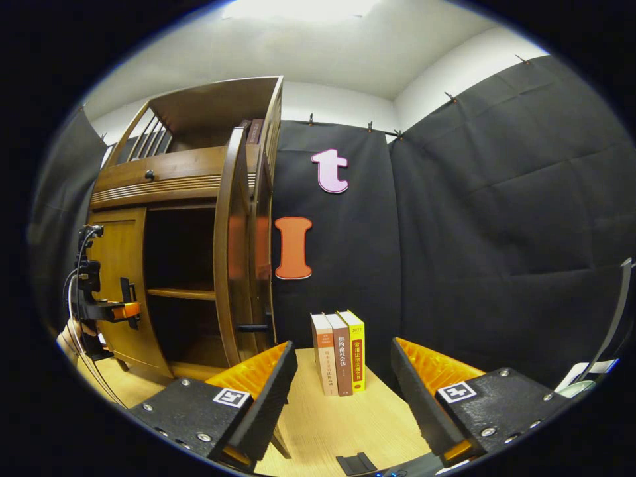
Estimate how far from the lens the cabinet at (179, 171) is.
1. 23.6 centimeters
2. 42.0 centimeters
2.
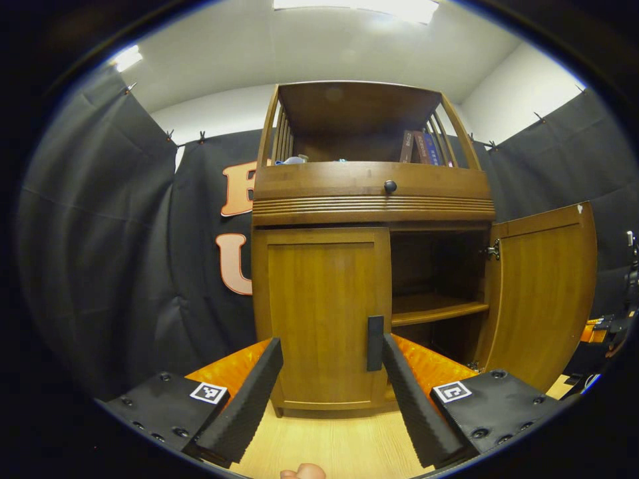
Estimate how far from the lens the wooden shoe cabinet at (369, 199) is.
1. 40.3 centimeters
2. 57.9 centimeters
1.
